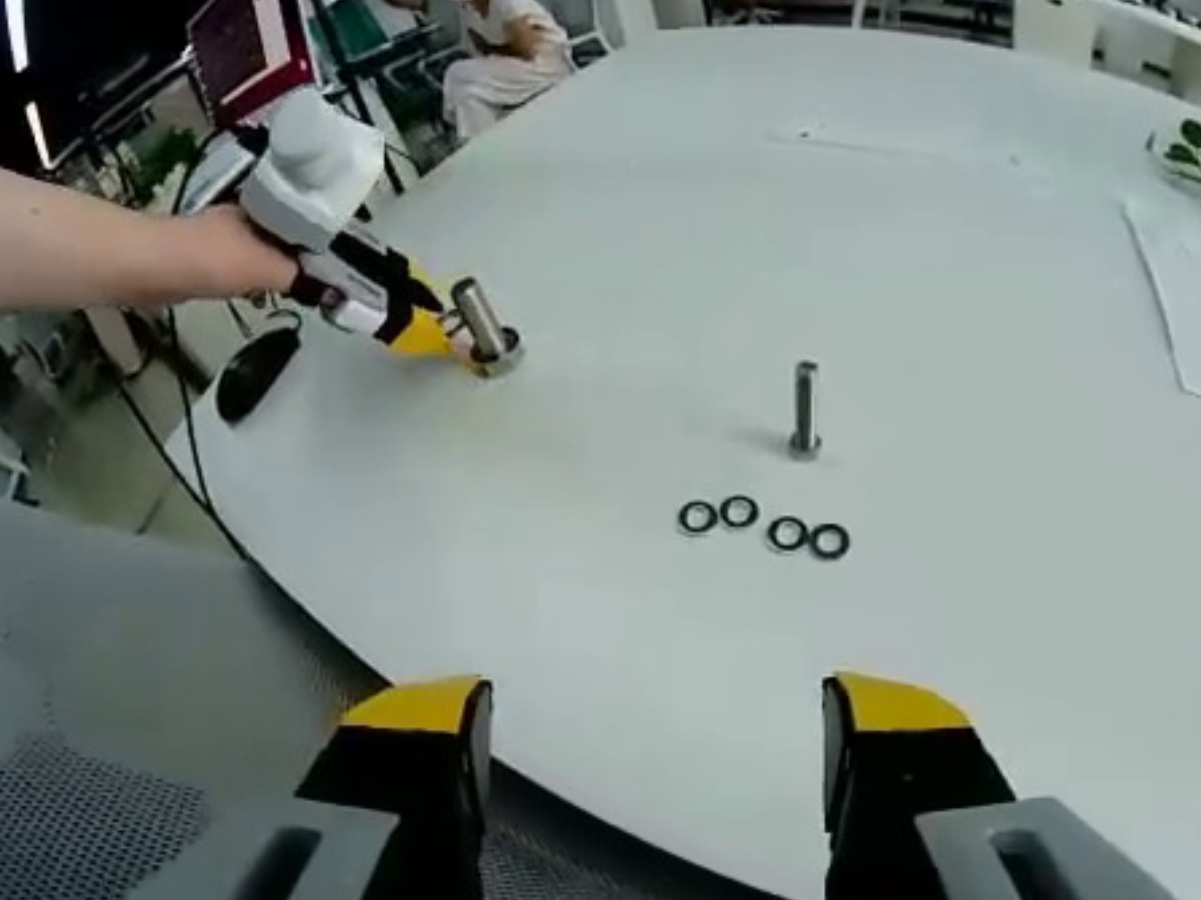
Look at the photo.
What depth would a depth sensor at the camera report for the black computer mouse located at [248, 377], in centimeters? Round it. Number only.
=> 44
